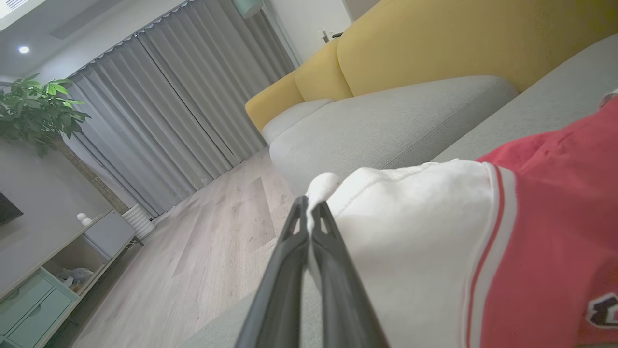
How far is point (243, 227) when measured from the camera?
1490 millimetres

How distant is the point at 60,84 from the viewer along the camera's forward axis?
98.43 inches

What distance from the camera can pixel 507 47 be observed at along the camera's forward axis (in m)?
0.58

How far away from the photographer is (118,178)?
314.7cm

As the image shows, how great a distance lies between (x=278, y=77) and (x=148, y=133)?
6.260 feet

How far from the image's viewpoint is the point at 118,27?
2.66 metres

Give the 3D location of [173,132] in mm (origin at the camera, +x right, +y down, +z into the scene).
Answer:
(-1849, -703, 3186)

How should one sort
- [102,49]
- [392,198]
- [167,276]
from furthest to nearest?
[102,49], [167,276], [392,198]

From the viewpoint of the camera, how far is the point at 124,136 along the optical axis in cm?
304.5

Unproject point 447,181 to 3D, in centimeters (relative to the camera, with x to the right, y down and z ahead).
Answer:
(7.8, -0.2, 13.2)

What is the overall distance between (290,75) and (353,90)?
1.33 m

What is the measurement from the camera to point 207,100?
3.19 metres

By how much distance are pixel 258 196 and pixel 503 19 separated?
162.3cm

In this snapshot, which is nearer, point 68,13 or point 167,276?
point 167,276

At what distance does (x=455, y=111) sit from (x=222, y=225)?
1.60 m

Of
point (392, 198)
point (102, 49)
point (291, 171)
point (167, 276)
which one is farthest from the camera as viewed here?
point (102, 49)

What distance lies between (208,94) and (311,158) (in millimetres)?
2984

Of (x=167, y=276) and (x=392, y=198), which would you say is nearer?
(x=392, y=198)

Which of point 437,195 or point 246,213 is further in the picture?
point 246,213

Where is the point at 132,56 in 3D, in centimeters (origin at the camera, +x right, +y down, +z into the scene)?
(-219.9, -158.8, 283.0)

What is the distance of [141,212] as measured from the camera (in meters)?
2.74

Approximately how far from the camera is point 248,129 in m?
3.42

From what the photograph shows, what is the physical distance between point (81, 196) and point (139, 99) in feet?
4.47
